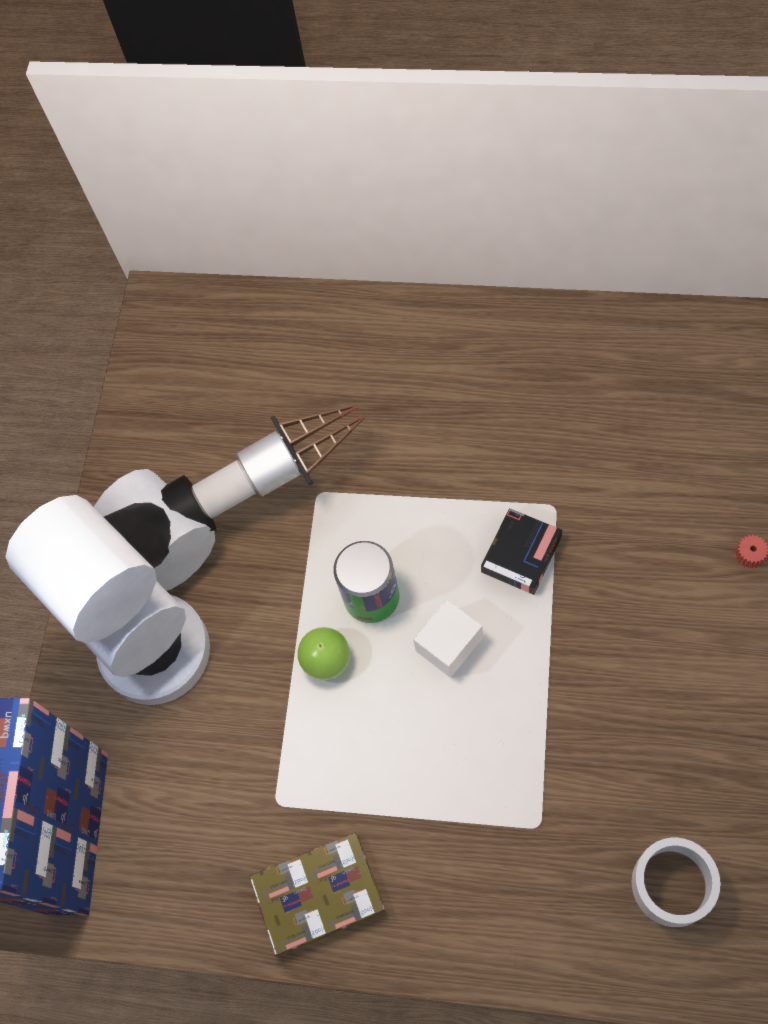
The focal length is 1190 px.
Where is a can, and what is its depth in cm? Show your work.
Location: (367, 581)
Edge pixels: (339, 588), (394, 575)
Span in pixels = √((394 - 339)² + (588 - 575)²) = 57 px
Actual span ≈ 7.0 cm
Depth = focal length × actual span / span in pixels = 1190 × 7.0 / 57 = 146.1 cm
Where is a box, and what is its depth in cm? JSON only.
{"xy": [47, 810], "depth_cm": 130.9}
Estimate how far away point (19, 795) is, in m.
1.233
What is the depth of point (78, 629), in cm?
124.1
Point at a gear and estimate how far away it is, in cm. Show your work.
Location: (751, 551)
Edge pixels: (744, 566), (759, 537)
Span in pixels = √((759 - 744)² + (566 - 537)²) = 33 px
Actual span ≈ 4.3 cm
Depth = focal length × actual span / span in pixels = 1190 × 4.3 / 33 = 155.1 cm
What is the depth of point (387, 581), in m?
1.459
